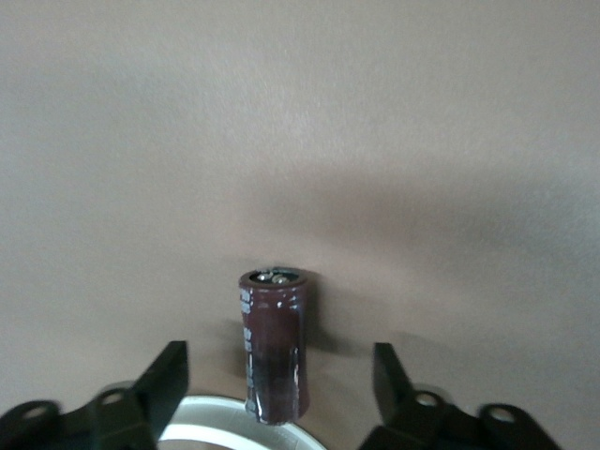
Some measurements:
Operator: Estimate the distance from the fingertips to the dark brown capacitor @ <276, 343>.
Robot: 2.2 cm
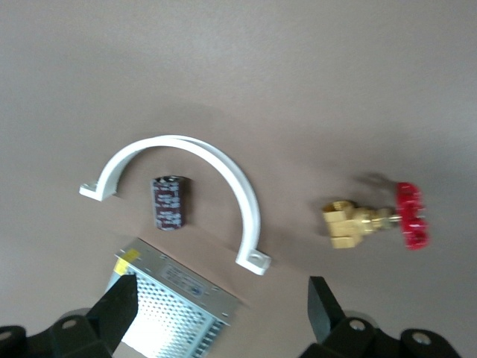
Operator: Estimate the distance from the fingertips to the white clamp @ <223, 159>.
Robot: 12.1 cm
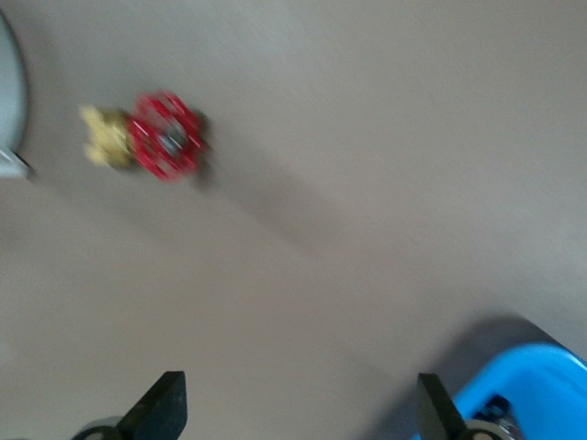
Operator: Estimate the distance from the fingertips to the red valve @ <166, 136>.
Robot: 16.9 cm
